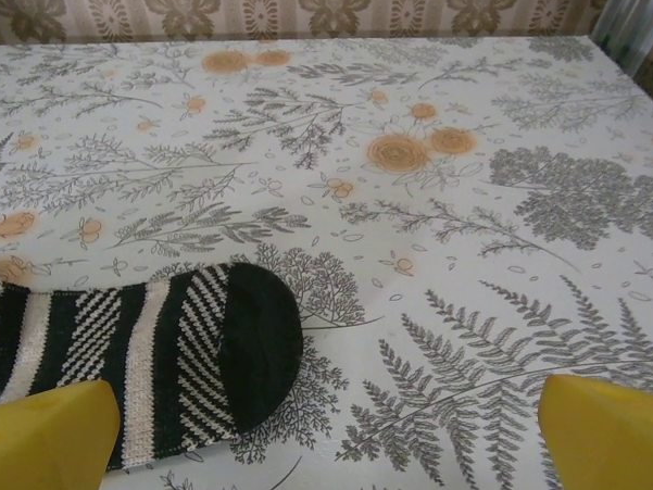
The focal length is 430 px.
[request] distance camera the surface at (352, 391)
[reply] about 181 mm
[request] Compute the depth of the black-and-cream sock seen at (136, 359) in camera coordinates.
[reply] about 172 mm
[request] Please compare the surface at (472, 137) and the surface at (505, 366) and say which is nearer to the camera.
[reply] the surface at (505, 366)
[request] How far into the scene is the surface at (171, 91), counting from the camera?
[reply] about 328 mm
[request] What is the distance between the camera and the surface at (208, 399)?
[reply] about 162 mm
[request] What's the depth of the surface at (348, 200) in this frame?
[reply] about 254 mm
